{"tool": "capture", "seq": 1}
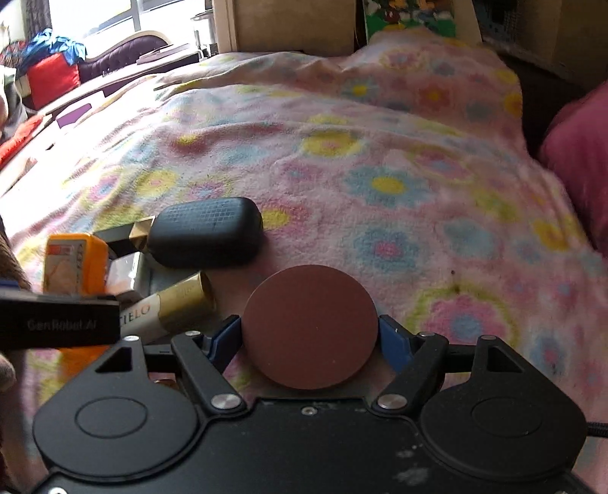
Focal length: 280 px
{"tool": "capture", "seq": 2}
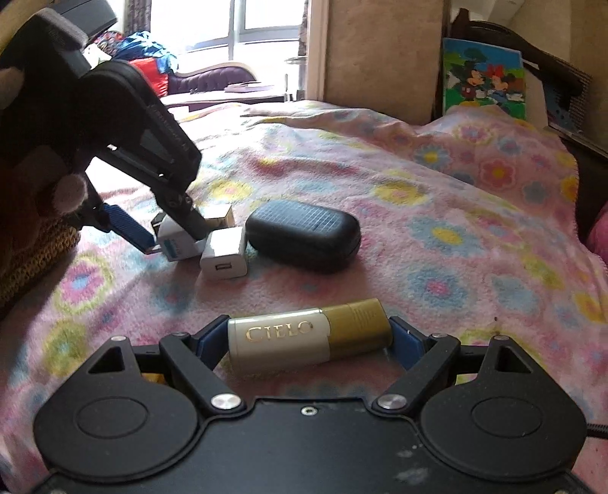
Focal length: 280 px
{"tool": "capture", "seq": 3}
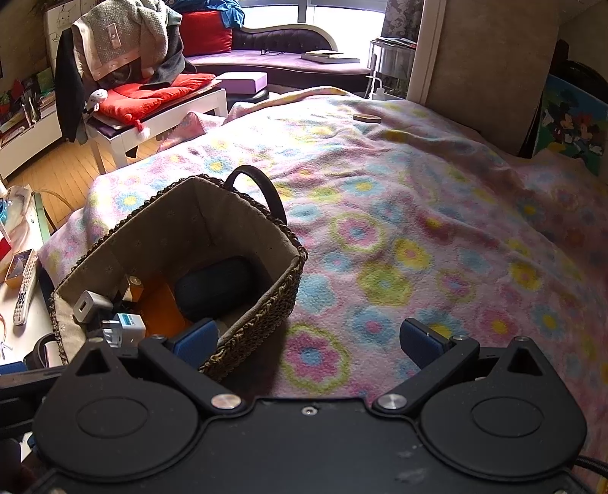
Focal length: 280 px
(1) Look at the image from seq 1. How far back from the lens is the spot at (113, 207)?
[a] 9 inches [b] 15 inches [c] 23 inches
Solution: [a] 9 inches
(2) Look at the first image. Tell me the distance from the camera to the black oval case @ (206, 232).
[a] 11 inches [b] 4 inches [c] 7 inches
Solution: [c] 7 inches
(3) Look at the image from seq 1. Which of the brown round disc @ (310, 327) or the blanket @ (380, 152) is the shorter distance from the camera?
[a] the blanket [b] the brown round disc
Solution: [b] the brown round disc
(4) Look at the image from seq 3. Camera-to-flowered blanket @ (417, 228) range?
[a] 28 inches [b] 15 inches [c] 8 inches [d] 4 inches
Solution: [b] 15 inches
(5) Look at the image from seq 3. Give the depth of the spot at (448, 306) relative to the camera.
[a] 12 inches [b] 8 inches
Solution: [a] 12 inches
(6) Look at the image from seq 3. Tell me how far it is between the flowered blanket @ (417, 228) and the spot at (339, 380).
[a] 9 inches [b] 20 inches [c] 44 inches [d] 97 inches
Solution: [a] 9 inches
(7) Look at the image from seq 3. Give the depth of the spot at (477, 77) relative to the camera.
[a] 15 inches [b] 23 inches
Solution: [b] 23 inches
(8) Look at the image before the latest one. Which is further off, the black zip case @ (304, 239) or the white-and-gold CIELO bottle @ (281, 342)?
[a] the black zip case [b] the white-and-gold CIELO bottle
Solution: [a] the black zip case
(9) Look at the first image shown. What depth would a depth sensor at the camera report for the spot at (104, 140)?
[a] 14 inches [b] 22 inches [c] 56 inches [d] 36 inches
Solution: [a] 14 inches
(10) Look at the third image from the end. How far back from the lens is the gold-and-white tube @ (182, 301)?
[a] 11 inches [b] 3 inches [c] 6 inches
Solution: [c] 6 inches
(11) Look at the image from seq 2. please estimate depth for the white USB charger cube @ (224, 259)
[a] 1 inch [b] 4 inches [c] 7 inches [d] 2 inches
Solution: [c] 7 inches
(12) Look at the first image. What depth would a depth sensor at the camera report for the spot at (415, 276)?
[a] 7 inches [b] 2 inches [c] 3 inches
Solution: [a] 7 inches
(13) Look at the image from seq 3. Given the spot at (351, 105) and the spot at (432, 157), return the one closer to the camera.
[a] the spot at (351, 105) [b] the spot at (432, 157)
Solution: [b] the spot at (432, 157)
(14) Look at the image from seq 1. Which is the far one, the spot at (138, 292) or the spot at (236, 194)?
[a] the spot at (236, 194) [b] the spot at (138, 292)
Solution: [a] the spot at (236, 194)
